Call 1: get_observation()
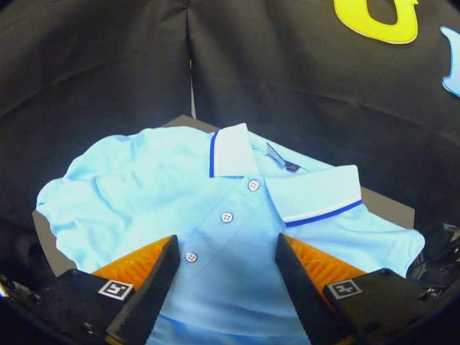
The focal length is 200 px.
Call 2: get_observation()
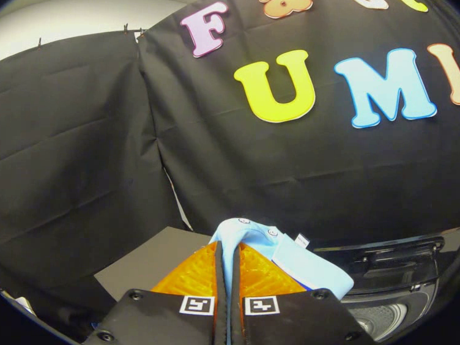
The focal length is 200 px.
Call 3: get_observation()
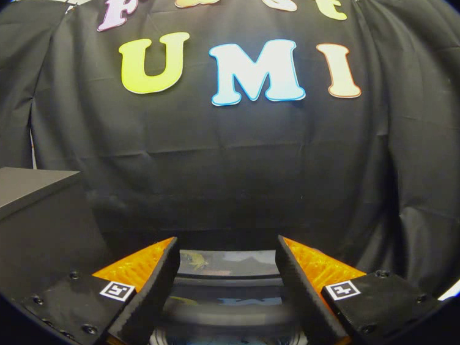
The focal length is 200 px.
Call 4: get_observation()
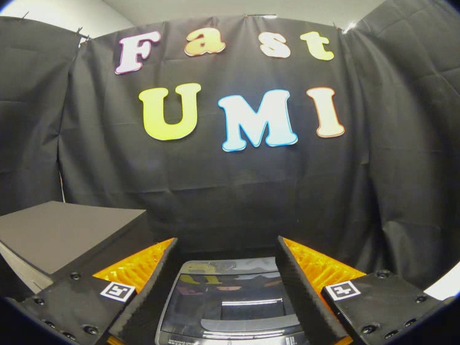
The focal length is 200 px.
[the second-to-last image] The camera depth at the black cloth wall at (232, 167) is 74.2 cm.
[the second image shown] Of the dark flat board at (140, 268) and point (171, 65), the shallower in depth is the dark flat board at (140, 268).
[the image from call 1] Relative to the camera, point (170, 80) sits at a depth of 58.4 cm.
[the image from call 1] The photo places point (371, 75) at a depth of 41.5 cm.
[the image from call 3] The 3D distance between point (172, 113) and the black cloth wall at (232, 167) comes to 32.8 cm.
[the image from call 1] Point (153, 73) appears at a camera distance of 53.5 cm.
